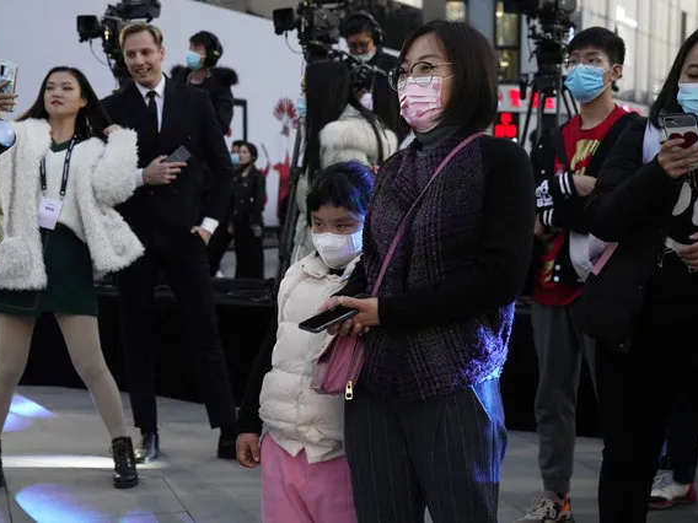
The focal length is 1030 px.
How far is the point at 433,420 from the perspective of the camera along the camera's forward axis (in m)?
2.26

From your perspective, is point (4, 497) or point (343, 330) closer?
point (343, 330)

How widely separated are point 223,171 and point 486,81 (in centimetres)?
288

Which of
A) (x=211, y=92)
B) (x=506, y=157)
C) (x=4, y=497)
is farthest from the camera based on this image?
(x=211, y=92)

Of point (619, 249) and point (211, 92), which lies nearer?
point (619, 249)

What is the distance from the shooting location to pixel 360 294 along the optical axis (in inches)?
94.4

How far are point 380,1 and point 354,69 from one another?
14771 mm

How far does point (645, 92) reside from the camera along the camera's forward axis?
1325 inches

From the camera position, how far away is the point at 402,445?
233 cm

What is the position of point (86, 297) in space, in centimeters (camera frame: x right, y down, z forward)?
(-112, 15, 438)

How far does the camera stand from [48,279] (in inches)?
170

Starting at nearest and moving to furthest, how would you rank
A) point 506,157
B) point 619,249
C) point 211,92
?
point 506,157, point 619,249, point 211,92

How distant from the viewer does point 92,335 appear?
4.40 meters

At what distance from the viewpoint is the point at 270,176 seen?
17.4 metres

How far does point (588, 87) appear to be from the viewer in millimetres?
3903

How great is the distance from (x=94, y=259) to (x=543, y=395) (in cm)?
196

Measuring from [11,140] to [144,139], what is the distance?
2308mm

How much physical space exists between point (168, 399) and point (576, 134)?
11.1 feet

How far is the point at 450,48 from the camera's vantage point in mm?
2303

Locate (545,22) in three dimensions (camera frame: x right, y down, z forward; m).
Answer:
(1.16, -1.42, 6.07)

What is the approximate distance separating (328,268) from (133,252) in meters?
2.00

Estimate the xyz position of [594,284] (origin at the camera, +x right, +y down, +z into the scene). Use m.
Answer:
(0.69, 0.06, 2.89)

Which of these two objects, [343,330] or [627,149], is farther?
[627,149]
